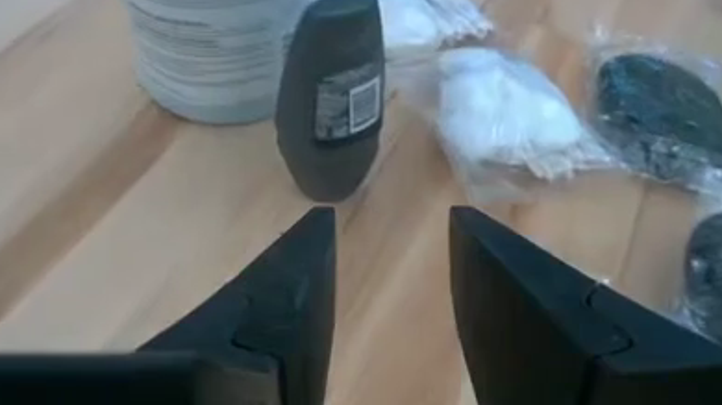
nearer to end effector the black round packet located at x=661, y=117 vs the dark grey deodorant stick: the dark grey deodorant stick
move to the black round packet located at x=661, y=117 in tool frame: right: 16.4 centimeters, down: 5.1 centimeters, forward: 21.7 centimeters
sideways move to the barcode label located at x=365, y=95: left: 0.3 centimeters
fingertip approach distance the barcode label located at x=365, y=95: 12.9 centimeters
